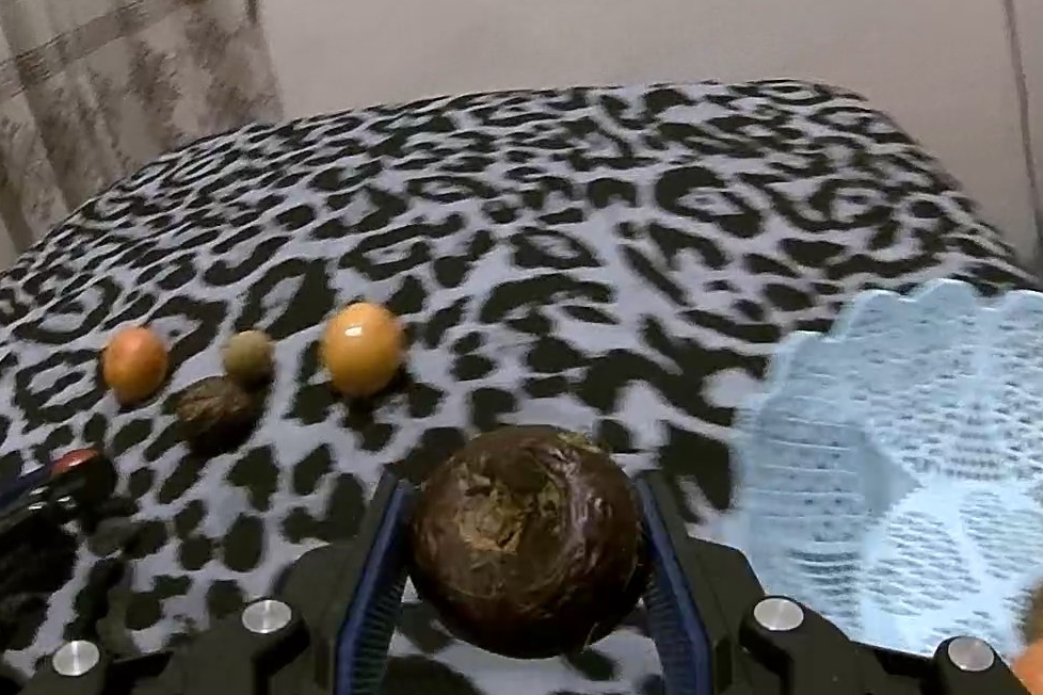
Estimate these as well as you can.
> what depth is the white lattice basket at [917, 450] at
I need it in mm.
Approximately 220 millimeters.
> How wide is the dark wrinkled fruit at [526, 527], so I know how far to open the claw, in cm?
I'd say 3.8 centimeters.
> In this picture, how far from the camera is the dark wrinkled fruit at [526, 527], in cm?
9.9 centimeters.
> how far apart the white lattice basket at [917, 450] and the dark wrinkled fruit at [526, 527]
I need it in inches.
Roughly 7.8 inches.
